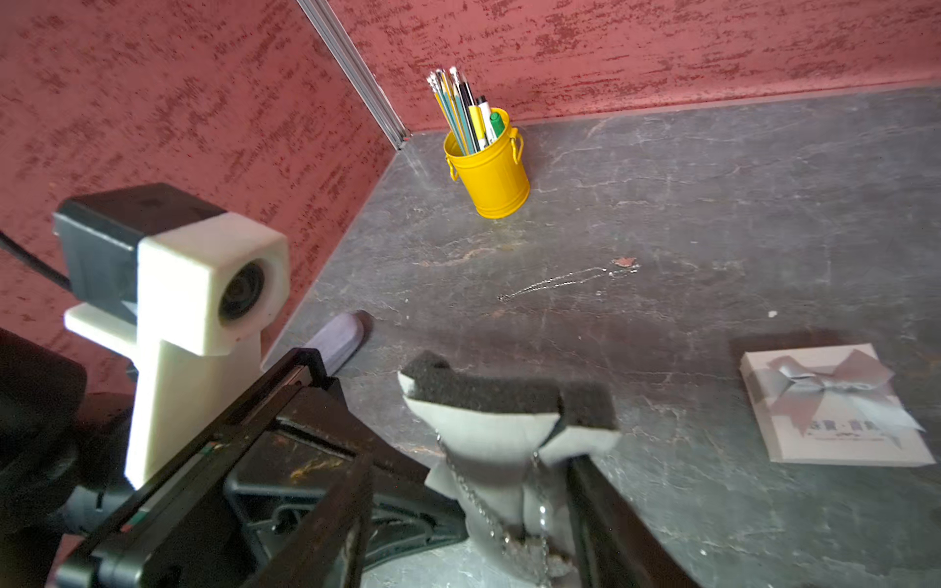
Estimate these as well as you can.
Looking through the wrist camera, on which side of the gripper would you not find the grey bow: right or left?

left

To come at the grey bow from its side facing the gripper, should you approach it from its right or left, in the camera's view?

left

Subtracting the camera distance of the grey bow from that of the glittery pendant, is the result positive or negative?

negative

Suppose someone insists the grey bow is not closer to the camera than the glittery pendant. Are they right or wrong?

right

